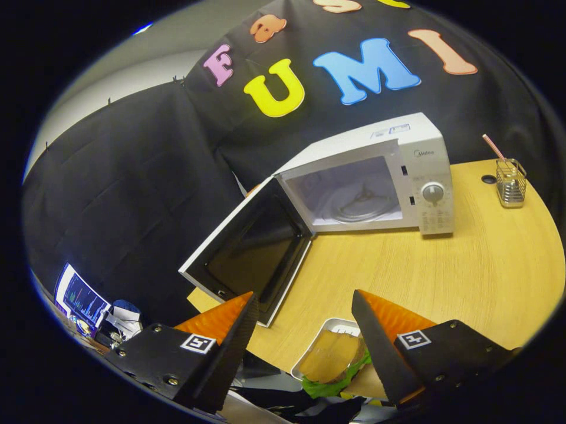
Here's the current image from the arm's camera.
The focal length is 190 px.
Does the white tray at (328,327) appear deeper in the image than pixel (348,262)? No.
i need the depth for the white microwave at (423,171)
(Unit: inches) About 9.9 inches.
From where the camera stands, is pixel (270,116) or pixel (351,79) closer? Pixel (351,79).
